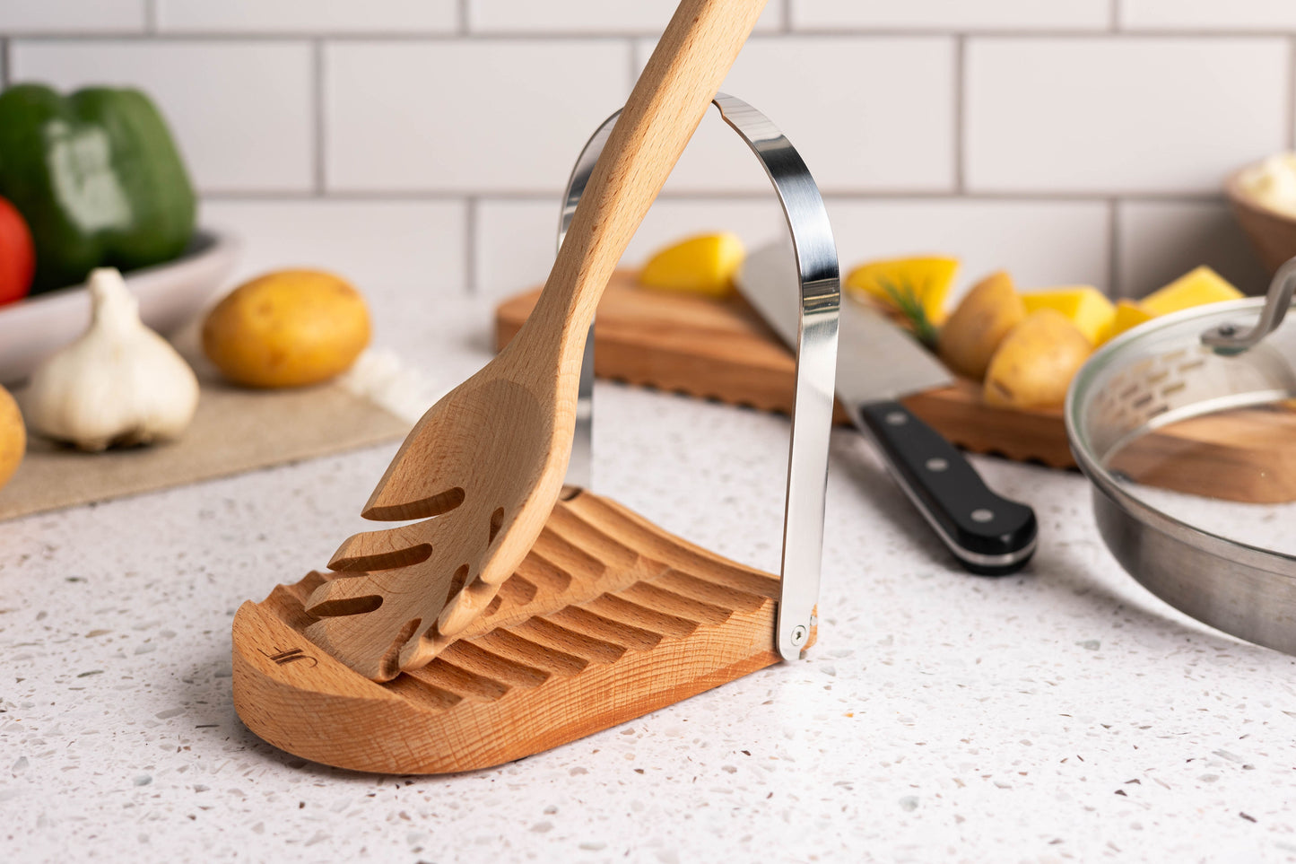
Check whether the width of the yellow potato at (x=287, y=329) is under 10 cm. Yes.
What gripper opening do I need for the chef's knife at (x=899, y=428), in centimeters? Approx. 3.8 cm.
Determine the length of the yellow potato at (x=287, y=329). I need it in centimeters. Approx. 7.4 cm.
